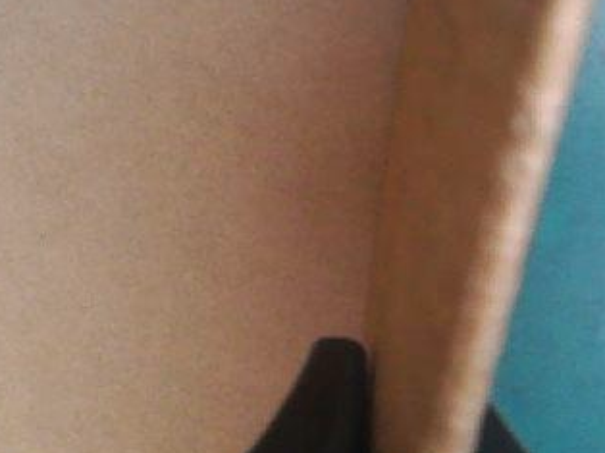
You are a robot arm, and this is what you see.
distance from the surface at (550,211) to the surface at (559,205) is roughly 0.002 meters
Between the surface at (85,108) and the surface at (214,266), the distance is 0.036 meters.
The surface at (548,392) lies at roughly 0.177 meters from the camera.
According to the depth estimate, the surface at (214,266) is 0.173 meters from the camera.
